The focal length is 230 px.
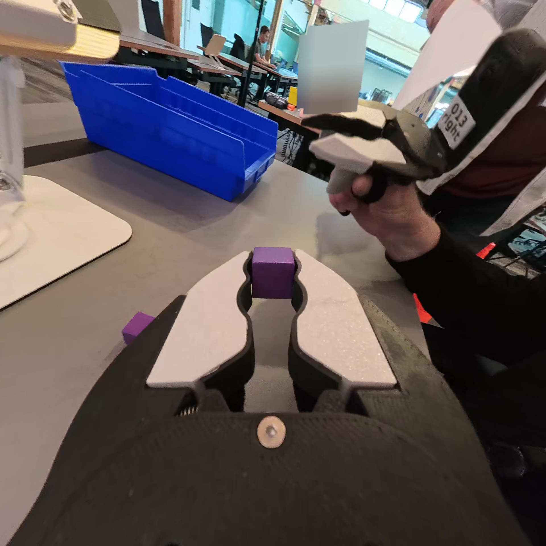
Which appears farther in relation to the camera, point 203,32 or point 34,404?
point 203,32

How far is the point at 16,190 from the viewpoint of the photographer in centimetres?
23.9

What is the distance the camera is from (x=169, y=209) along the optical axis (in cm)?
33.0

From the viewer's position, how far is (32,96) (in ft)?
7.302

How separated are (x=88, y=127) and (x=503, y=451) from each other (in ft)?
2.134

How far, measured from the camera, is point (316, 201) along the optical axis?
0.517 metres

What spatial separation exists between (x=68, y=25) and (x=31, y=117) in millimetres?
360

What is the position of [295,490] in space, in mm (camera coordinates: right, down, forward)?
(4, 39, 41)

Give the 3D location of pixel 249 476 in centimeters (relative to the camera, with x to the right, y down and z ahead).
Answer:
(-0.4, 3.8, 4.3)

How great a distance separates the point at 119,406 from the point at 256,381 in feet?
0.516

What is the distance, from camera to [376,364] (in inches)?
2.64

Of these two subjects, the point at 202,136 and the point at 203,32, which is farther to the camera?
the point at 203,32

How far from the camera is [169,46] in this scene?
2.150 metres

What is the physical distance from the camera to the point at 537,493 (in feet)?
0.538

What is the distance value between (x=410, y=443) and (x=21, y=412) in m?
0.214

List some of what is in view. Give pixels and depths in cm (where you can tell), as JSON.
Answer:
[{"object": "table", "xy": [310, 133]}, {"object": "white base plate", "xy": [59, 224], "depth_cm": 24.5}, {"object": "purple cube", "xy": [273, 274], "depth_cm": 10.9}]

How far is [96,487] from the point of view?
1.64 inches

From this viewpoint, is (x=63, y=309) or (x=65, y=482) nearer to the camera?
(x=65, y=482)
